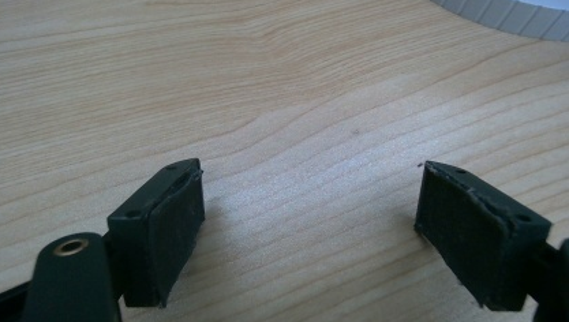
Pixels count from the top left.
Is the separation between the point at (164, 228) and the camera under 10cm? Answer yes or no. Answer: Yes
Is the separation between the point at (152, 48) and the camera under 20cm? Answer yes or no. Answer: Yes
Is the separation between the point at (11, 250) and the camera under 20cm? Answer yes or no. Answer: Yes
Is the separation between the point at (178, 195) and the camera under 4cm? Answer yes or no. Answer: No
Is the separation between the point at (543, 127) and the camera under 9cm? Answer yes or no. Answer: No
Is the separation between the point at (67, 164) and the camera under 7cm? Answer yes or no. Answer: No
